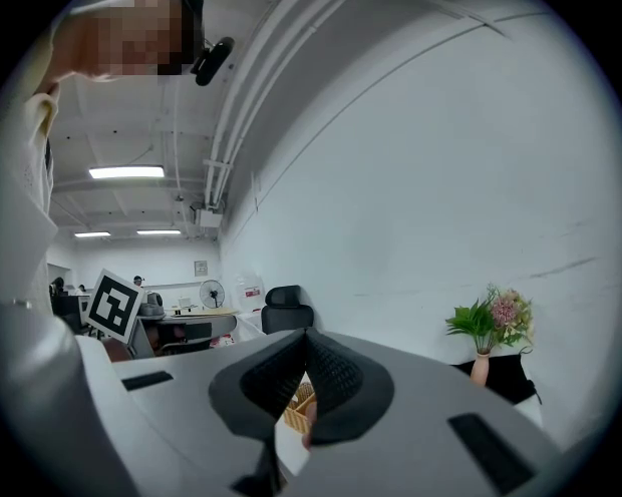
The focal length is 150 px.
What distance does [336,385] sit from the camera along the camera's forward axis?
6.6cm

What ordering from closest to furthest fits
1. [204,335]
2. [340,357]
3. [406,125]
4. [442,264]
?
[340,357], [204,335], [442,264], [406,125]

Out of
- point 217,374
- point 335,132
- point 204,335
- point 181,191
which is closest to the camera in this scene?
point 217,374

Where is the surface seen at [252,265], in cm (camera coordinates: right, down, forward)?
(-78.6, 22.0, 194.2)

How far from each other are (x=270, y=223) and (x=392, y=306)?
1.29m

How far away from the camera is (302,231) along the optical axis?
107.6 cm

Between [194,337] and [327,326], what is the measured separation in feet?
2.82

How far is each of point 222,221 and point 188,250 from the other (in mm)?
1652

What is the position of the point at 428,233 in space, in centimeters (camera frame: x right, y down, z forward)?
(43.3, -5.6, 47.5)

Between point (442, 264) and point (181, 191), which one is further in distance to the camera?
point (181, 191)

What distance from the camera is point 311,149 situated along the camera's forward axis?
0.99 meters

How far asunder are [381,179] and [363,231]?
254 mm

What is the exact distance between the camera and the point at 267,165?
158.5 cm

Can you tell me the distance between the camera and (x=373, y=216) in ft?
2.15

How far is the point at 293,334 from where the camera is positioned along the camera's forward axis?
96mm

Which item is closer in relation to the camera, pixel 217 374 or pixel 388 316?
pixel 217 374

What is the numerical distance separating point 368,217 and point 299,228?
0.56m

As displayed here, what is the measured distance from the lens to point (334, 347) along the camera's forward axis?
7.7cm

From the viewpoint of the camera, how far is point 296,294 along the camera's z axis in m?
1.06

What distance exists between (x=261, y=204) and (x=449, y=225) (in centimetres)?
170.1

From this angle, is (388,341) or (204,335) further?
(388,341)

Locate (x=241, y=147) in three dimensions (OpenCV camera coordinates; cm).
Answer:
(-114.5, -167.7, 212.0)

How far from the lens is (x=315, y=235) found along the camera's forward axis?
3.179 feet
